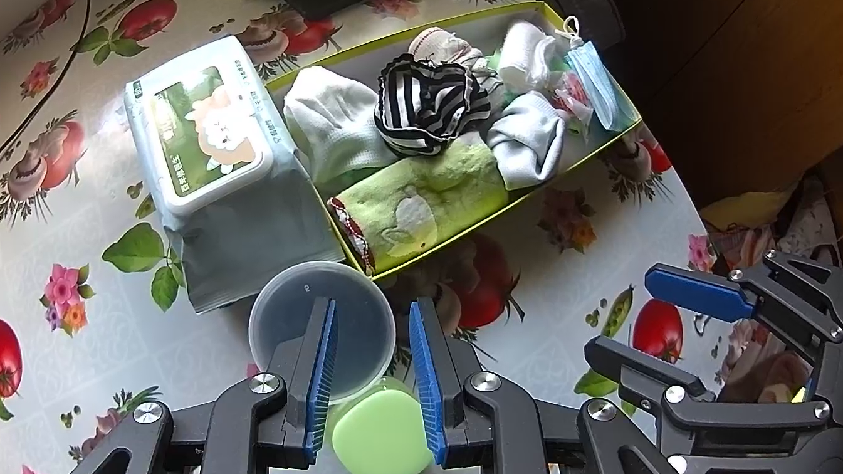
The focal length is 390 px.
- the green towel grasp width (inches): 2.2
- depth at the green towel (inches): 8.8
